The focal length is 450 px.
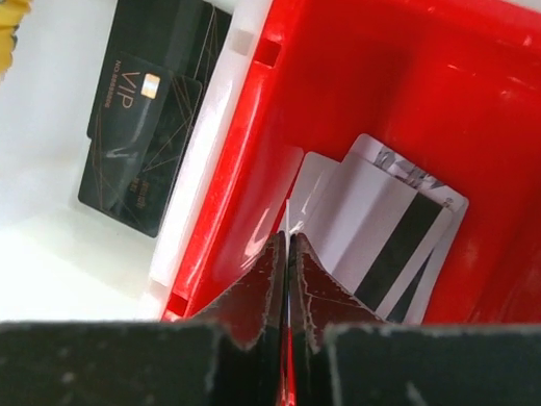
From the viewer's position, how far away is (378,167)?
20.0 centimetres

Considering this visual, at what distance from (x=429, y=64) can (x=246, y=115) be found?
94 mm

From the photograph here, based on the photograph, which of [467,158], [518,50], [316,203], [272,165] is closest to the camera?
[518,50]

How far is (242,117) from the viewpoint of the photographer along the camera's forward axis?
0.141 meters

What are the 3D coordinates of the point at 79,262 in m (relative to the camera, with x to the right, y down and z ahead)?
(-0.112, 0.035, 0.272)

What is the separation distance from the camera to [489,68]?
166 millimetres

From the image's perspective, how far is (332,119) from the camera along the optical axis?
0.194m

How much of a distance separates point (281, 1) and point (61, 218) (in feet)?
0.656

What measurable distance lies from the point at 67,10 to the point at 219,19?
93mm

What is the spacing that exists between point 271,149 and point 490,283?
114 mm

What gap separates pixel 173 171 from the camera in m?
0.235

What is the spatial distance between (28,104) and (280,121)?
0.182 m

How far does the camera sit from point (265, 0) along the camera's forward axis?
0.439 ft

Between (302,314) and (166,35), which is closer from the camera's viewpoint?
(302,314)

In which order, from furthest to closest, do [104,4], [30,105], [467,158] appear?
[30,105] → [104,4] → [467,158]

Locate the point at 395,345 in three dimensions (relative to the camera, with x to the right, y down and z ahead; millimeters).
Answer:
(9, 10, 33)

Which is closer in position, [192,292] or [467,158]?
[192,292]

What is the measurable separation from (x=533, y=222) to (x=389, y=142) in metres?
0.067

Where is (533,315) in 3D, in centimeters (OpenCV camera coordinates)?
(9.0, 3.9, 14.9)

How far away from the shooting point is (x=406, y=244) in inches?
7.92

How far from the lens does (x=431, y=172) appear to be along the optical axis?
0.643 feet

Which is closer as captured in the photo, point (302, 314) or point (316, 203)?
point (302, 314)

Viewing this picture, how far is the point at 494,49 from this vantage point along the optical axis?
13.2 cm
